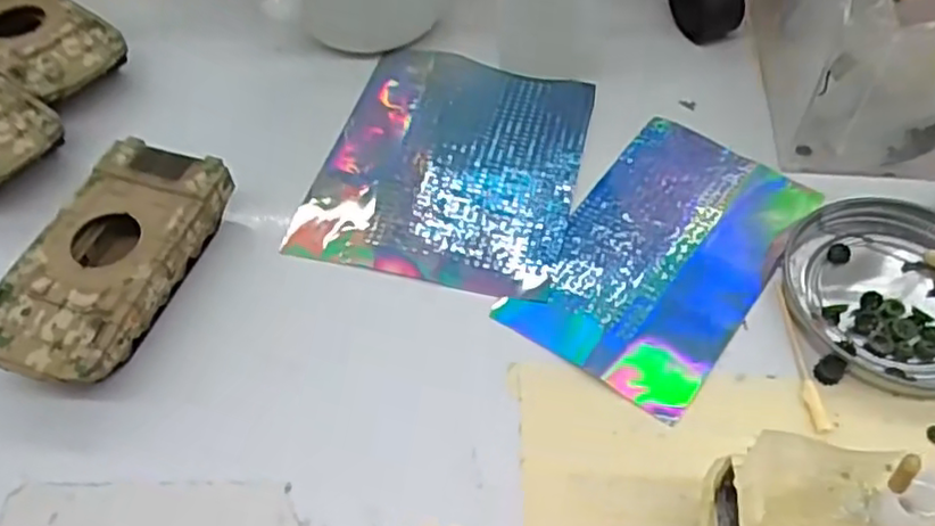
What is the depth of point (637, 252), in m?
0.285
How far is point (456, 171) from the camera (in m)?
0.318
